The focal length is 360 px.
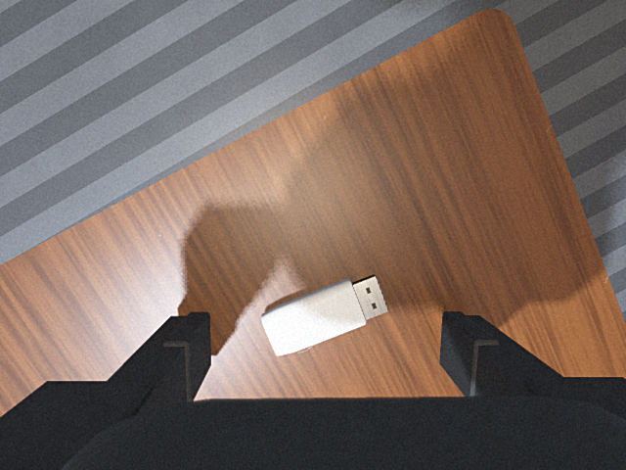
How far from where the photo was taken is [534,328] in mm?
141

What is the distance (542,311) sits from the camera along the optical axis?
14.0cm

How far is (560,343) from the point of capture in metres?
0.142

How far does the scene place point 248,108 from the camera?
4.82 inches

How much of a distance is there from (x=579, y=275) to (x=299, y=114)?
4.77 inches

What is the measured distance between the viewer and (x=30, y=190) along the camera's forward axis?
12.4 centimetres

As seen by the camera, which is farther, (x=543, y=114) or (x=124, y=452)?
(x=543, y=114)

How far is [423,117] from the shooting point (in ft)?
0.412

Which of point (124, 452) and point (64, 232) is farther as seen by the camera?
point (64, 232)

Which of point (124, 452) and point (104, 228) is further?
point (104, 228)

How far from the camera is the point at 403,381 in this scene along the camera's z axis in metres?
0.142

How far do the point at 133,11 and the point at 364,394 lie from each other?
0.516 feet

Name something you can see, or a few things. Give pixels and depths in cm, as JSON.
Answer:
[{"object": "plug", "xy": [323, 314], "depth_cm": 12.7}]

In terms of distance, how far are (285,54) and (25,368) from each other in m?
0.147

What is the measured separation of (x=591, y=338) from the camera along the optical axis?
142 millimetres

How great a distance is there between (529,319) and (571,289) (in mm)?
19

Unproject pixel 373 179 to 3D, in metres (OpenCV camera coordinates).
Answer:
(0.021, -0.020, 0.128)

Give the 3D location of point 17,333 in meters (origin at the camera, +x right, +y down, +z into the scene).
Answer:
(-0.108, 0.036, 0.131)
